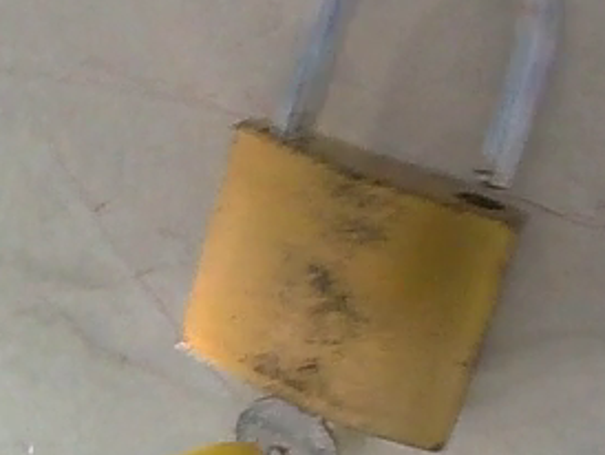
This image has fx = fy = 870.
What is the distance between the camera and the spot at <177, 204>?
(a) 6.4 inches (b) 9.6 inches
a
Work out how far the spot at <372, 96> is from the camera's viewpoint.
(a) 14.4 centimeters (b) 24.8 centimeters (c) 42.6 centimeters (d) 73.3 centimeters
a
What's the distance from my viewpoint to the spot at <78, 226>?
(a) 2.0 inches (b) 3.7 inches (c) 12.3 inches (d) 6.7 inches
d
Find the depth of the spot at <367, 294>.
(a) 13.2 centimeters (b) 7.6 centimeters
a
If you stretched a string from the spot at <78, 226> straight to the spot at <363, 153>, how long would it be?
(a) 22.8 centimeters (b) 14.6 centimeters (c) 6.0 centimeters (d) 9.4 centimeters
c
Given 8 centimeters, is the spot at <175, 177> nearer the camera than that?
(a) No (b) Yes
a
